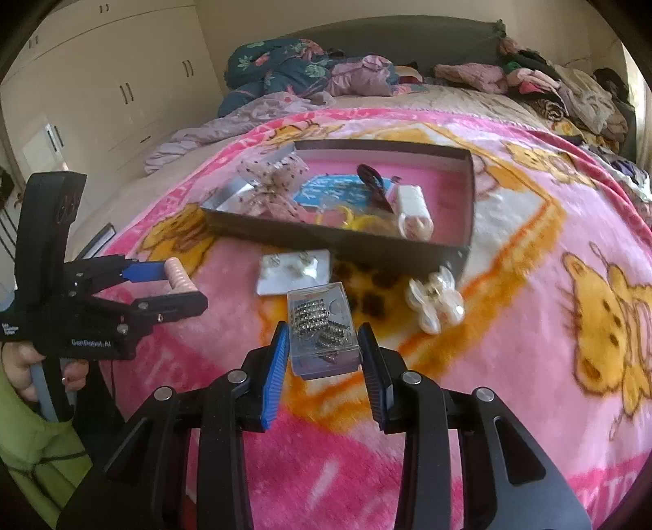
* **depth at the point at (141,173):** 41 inches
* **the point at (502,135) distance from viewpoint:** 17 inches
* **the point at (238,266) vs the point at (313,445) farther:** The point at (238,266)
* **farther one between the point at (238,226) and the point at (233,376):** The point at (238,226)
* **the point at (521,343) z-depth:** 5 inches
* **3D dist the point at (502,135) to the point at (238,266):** 25 inches
